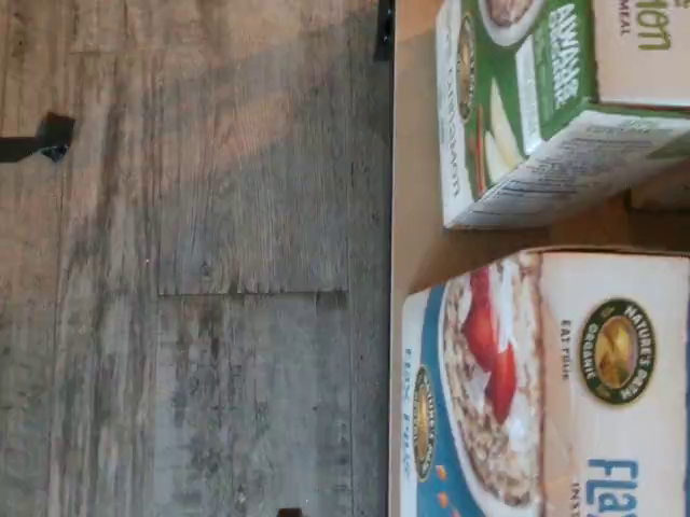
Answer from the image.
Say which is nearer to the lens: the surface at column 95, row 207 or the surface at column 485, row 217.
Answer:
surface at column 485, row 217
how far between the surface at column 82, row 65 and the surface at column 95, row 207
[inches] Just the number.
Answer:
4.2
Out of the surface at column 169, row 51 and the surface at column 653, row 444, which is closer in?
Answer:
surface at column 653, row 444
Depth estimate for the surface at column 237, row 447, please. [inches] Just the number.
Answer:
17.4
Need depth of the surface at column 82, row 65 from the camera. [inches] Just the number.
Answer:
18.7
